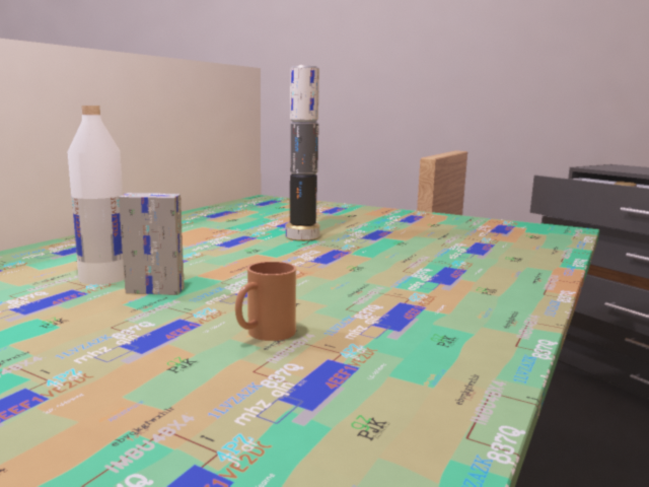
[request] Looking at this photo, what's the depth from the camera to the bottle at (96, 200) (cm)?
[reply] 91.6 cm
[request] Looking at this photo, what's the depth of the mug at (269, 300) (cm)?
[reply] 72.6 cm
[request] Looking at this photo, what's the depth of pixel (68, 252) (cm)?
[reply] 116.0 cm
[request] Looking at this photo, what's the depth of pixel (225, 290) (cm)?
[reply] 93.9 cm
